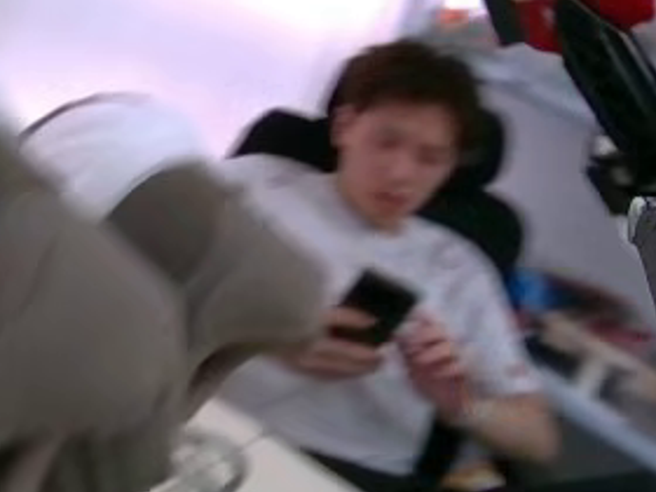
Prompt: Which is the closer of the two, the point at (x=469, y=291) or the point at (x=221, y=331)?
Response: point at (x=221, y=331)

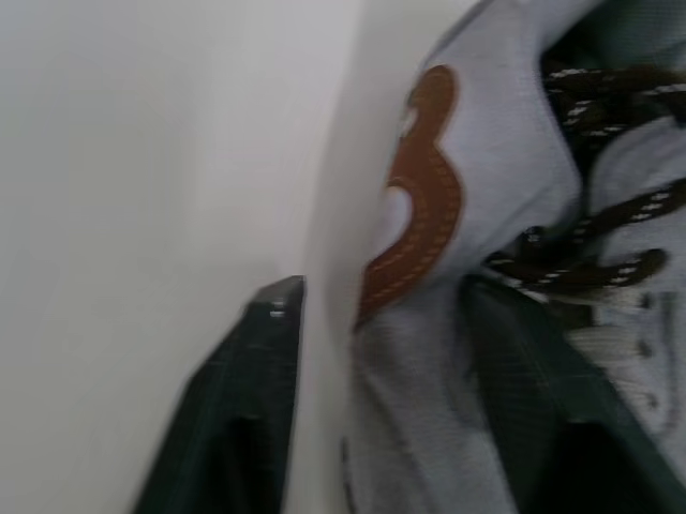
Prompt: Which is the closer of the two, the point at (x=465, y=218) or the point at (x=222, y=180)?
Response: point at (x=465, y=218)

